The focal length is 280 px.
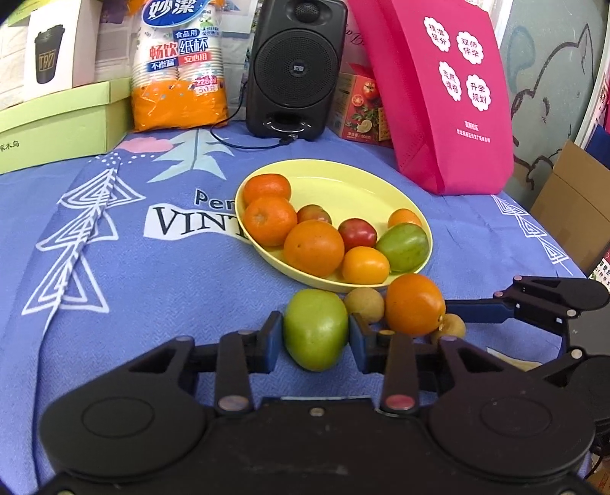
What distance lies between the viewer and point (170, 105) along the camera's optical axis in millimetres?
317

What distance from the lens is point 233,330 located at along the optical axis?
153 mm

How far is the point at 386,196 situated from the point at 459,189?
0.155 meters

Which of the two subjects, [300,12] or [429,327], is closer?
[429,327]

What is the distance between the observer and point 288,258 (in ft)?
0.627

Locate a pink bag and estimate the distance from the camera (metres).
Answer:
(446, 91), 0.350 metres

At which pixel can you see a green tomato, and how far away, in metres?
(316,329), 0.132 metres

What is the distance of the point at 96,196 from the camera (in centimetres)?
20.8

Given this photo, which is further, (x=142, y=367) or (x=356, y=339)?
(x=356, y=339)

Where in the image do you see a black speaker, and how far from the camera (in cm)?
(295, 66), 32.2 cm

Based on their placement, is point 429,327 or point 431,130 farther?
point 431,130

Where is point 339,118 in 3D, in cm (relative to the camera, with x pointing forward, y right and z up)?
(43.0, 4.0, 21.8)

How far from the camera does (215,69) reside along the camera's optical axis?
0.329 meters

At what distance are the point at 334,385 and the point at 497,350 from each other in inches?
5.28

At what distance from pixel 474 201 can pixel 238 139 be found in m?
0.365

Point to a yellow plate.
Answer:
(354, 187)

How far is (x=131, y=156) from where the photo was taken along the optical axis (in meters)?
0.276

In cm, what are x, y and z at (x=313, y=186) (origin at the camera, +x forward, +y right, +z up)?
(30.1, -0.2, 7.0)

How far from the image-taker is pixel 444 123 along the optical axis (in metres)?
0.342

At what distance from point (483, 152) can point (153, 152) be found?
511 millimetres

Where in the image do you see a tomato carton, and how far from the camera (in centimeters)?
(360, 108), 40.4 centimeters

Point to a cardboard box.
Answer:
(572, 213)

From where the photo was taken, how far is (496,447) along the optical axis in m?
0.039
